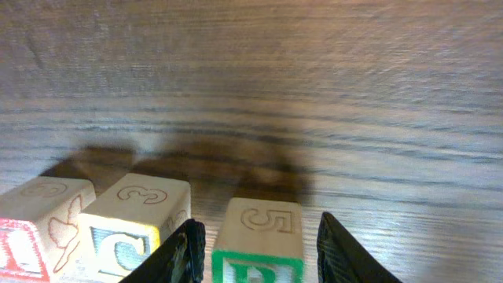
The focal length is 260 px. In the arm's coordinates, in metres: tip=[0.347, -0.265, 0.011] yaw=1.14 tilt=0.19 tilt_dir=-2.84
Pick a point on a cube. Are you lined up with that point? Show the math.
Cube: pixel (257, 255)
Spot straight below the gripper: (249, 232)
Offset right in the image ≈ 0.005 m
Offset up in the image ≈ 0.002 m
Image right, in the arm's axes = (cos(yaw), sin(yaw)) = (cos(1.14), sin(1.14)) = (0.418, 0.909)
Image up, in the arm's axes = (-sin(yaw), cos(yaw)) = (-0.909, 0.418)
Move = offset right · image right + offset up · image up = 0.005 · (0.418, 0.909) + 0.002 · (-0.909, 0.418) = (0.000, 0.005) m
Goal = tip + move = (0.347, -0.265) + (0.000, 0.005) = (0.347, -0.260) m
Length of the move = √(0.000² + 0.005²) = 0.005 m
Lined up (within 0.02 m)? 0.005 < 0.02, so yes
